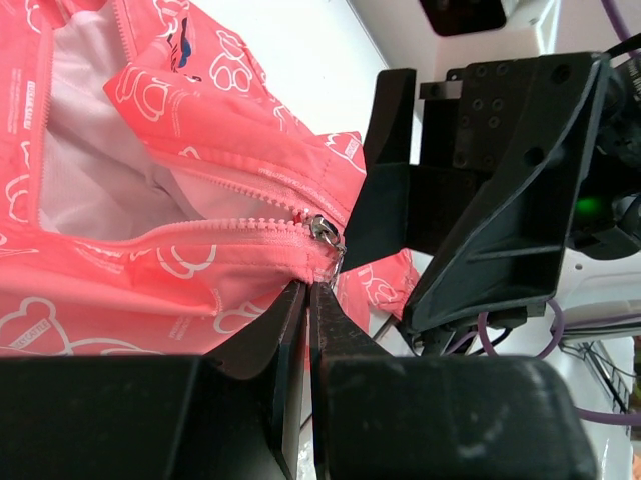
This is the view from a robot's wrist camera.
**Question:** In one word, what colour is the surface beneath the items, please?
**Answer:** White

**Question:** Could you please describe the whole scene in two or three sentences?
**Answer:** A black gripper in the foreground holds the end of a zipper on a coral-pink fabric item with white printed outlines and a pale lining. Another black robotic gripper is close by on the right, with purple cables around it. The fabric lies over a white surface.

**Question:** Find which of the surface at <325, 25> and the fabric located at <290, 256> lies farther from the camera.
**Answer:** the surface at <325, 25>

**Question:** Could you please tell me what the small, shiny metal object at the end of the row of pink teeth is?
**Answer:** A zipper slider

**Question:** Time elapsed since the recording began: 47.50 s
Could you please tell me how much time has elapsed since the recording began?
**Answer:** 47.50 s

